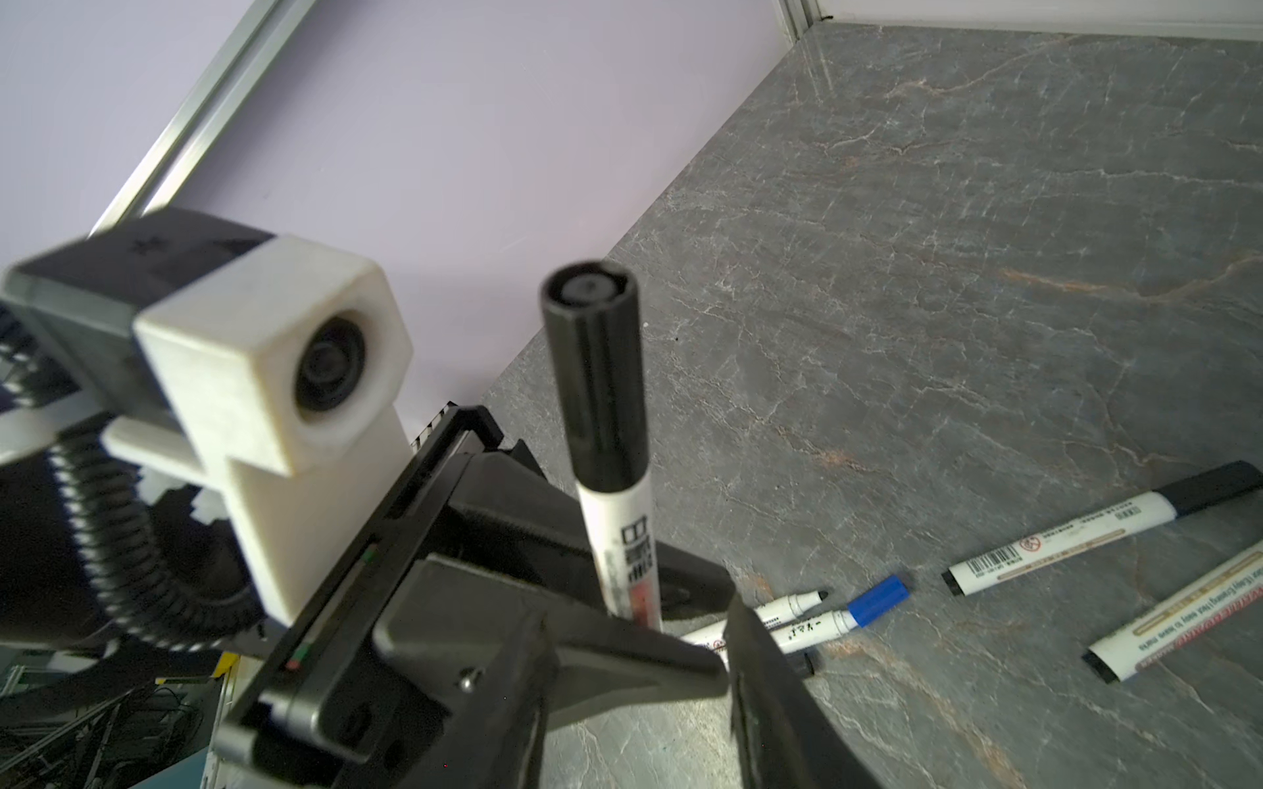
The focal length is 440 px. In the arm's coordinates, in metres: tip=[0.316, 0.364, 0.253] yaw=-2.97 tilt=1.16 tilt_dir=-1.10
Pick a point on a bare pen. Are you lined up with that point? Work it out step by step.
Bare pen: at (779, 606)
Where the gripper would land if it went straight down: (672, 639)
Offset right in the image ≈ -0.042 m (measured parallel to the ground, though from here the point appears right of the landing spot)
Offset up in the image ≈ 0.037 m
Image right, in the arm's axes = (cos(yaw), sin(yaw)) = (cos(-2.97), sin(-2.97)) = (-0.985, -0.171)
Image up, in the arm's axes = (-sin(yaw), cos(yaw)) = (0.171, -0.985)
Move = offset right × image right + offset up × image up = -0.042 × (-0.985, -0.171) + 0.037 × (0.171, -0.985) = (0.048, -0.029) m
New position = tip + move = (0.316, 0.364) + (0.048, -0.029) = (0.364, 0.335) m
Length of the move = √(0.048² + (-0.029)²) = 0.056 m
Lined up (within 0.02 m)? 0.056 ≥ 0.02, so no
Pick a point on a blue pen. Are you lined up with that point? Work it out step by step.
Blue pen: at (837, 622)
Where the gripper would land if it went straight down: (672, 639)
Offset right in the image ≈ -0.009 m (measured parallel to the ground, though from here the point appears right of the landing spot)
Offset up in the image ≈ 0.025 m
Image right, in the arm's axes = (cos(yaw), sin(yaw)) = (cos(-2.97), sin(-2.97)) = (-0.985, -0.171)
Image up, in the arm's axes = (-sin(yaw), cos(yaw)) = (0.171, -0.985)
Move = offset right × image right + offset up × image up = -0.009 × (-0.985, -0.171) + 0.025 × (0.171, -0.985) = (0.013, -0.023) m
New position = tip + move = (0.316, 0.364) + (0.013, -0.023) = (0.329, 0.341) m
Length of the move = √(0.013² + (-0.023)²) = 0.026 m
Lined up (within 0.02 m)? 0.026 ≥ 0.02, so no
